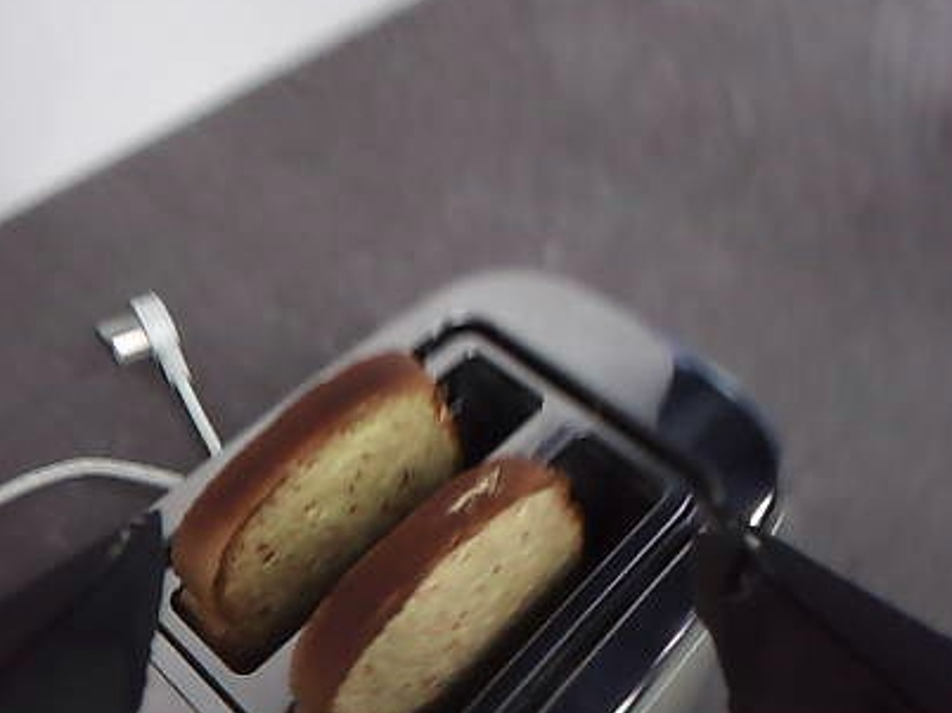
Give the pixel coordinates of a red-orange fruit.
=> Not in this picture.
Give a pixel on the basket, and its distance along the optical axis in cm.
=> Not visible.
Where in the image can you see the toaster?
=> (462, 704)
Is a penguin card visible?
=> No.
